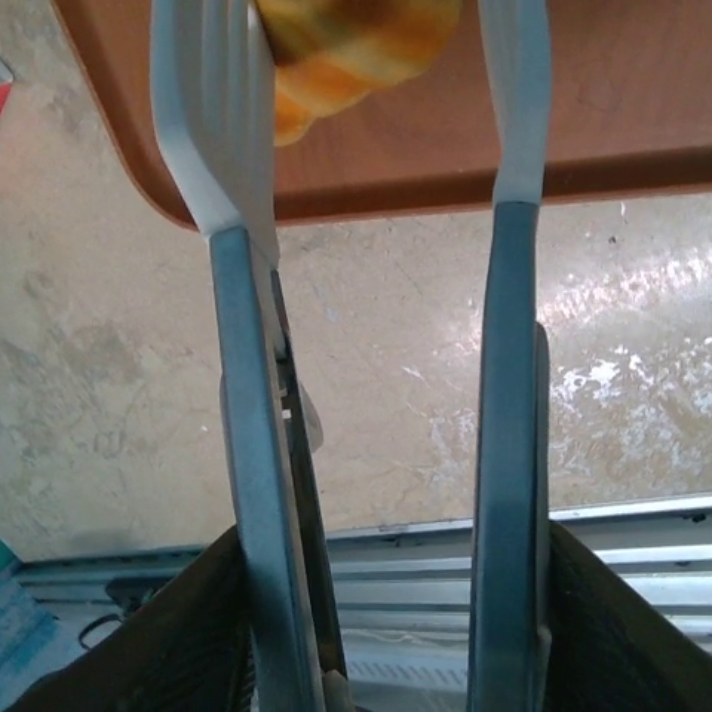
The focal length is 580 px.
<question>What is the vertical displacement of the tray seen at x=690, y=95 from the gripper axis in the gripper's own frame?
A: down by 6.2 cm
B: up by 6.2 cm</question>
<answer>B: up by 6.2 cm</answer>
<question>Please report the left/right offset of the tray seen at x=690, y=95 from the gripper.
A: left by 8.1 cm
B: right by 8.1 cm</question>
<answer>B: right by 8.1 cm</answer>
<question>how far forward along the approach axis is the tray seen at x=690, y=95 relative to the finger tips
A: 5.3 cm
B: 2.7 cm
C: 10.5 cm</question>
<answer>C: 10.5 cm</answer>
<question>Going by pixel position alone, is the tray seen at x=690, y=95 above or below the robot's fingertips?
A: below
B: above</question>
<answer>B: above</answer>
